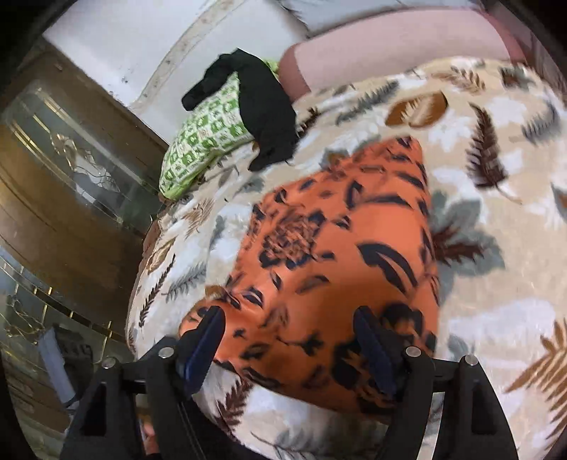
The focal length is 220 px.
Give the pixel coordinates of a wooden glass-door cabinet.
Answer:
(71, 184)

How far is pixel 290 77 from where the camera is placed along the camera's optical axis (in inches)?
19.17

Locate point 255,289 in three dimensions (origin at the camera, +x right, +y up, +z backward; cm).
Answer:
(-3.0, -3.9, -20.3)

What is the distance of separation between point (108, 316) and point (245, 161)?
95.3cm

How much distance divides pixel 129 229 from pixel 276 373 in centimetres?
113.1

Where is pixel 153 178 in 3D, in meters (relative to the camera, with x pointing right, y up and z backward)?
(-0.759, 0.399, -1.023)

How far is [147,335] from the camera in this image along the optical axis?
392mm

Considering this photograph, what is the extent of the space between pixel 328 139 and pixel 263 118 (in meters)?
0.188

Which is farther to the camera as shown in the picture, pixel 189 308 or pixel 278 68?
pixel 278 68

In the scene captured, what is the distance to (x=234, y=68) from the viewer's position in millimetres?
500

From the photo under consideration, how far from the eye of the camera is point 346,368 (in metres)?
0.121

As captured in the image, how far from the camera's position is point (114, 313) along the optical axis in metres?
0.775

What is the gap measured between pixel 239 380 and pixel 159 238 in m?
0.582

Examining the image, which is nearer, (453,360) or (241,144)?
(453,360)

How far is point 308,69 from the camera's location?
44.6 centimetres

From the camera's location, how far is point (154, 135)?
0.992 meters

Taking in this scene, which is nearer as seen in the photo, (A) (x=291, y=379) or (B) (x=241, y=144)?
(A) (x=291, y=379)

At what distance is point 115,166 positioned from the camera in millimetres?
818
